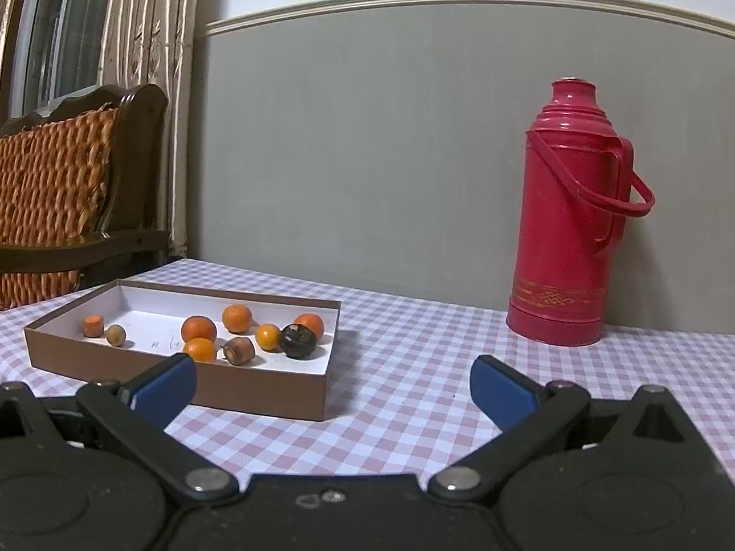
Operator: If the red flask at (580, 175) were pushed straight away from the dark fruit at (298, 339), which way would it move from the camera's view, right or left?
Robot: Right.
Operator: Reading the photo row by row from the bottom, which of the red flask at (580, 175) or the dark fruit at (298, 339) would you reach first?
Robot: The dark fruit.
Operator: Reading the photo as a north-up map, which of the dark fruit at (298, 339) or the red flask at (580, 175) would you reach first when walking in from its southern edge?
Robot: The dark fruit.
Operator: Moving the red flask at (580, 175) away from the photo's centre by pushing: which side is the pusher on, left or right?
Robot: Left.
